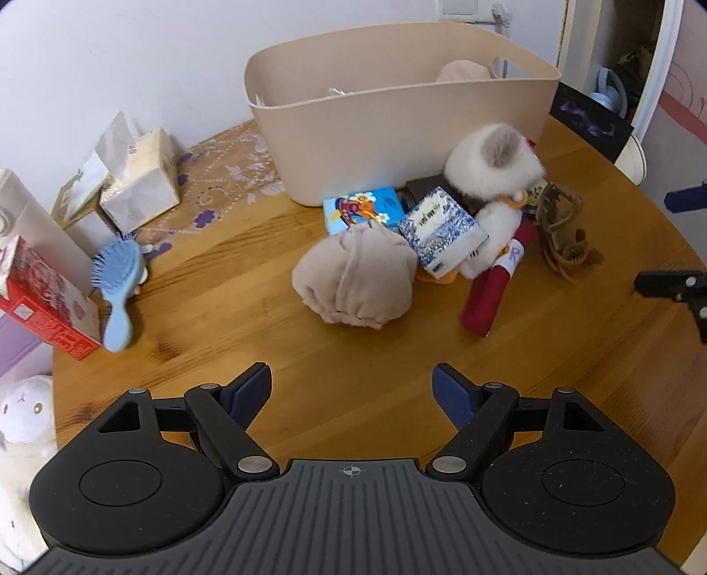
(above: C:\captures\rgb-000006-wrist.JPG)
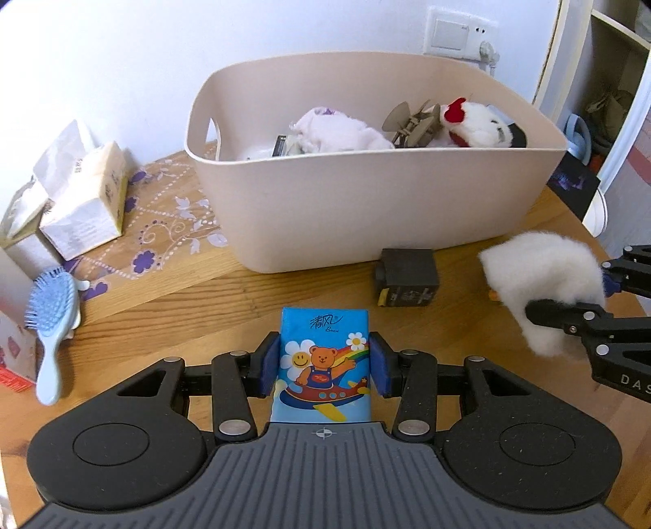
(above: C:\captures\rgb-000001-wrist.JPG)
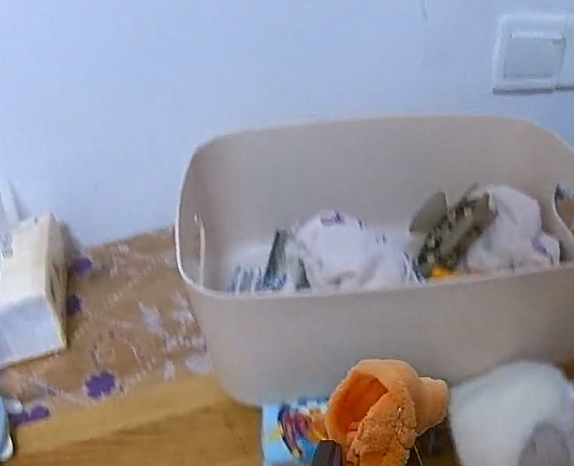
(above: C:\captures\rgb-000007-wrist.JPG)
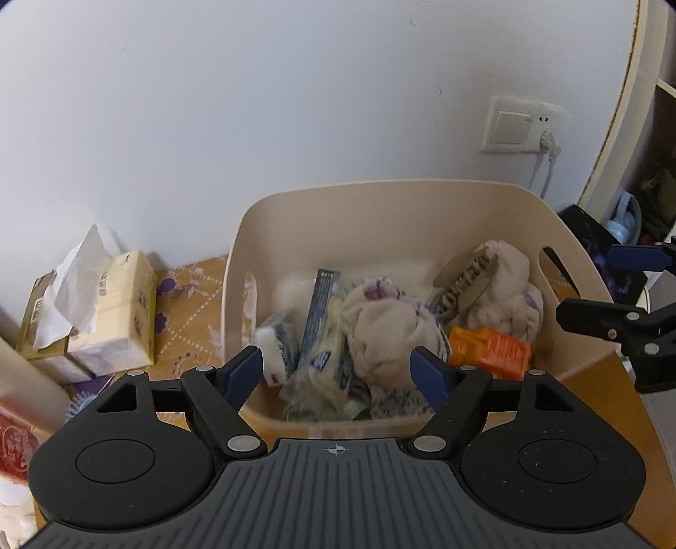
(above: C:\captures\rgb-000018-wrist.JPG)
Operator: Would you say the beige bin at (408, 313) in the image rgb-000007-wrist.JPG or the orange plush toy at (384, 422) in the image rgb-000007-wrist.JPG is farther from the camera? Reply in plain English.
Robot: The beige bin, it's more distant.
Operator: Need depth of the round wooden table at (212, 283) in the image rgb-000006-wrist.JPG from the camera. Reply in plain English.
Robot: The camera is 10.9 in from the round wooden table at (212, 283) in the image rgb-000006-wrist.JPG.
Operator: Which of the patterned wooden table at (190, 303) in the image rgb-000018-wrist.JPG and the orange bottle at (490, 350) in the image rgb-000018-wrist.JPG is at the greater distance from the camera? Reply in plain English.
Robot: The patterned wooden table is deeper.
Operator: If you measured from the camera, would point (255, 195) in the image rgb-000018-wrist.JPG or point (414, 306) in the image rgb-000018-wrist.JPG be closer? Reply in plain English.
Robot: Closer: point (414, 306) in the image rgb-000018-wrist.JPG
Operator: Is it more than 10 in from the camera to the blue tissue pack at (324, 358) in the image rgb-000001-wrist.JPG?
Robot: No.
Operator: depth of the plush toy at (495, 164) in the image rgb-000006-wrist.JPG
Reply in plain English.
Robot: 8.1 in.
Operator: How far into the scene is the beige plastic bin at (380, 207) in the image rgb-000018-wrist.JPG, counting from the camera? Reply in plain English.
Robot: Around 11.6 in.
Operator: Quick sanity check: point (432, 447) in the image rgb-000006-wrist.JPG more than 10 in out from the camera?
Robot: No.
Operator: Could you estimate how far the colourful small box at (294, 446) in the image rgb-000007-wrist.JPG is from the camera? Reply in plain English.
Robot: I'd estimate 13.3 in.
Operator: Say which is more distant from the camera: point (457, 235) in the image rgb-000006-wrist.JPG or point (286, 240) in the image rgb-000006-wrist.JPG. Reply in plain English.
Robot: That would be point (286, 240) in the image rgb-000006-wrist.JPG.
